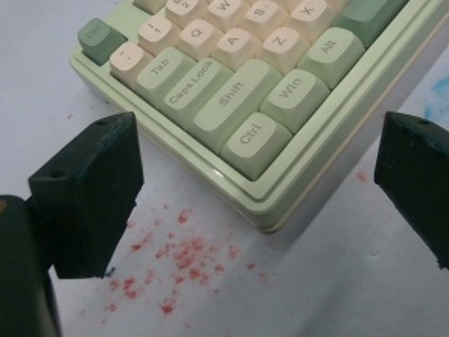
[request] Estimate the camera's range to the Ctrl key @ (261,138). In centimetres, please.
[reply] 11.8 centimetres, roughly.
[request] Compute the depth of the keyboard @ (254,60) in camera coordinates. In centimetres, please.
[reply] The camera is 13.4 centimetres from the keyboard @ (254,60).
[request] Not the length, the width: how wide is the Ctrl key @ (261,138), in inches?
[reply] I'd say 0.8 inches.
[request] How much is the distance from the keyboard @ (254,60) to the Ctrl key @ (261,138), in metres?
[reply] Looks like 0.036 metres.
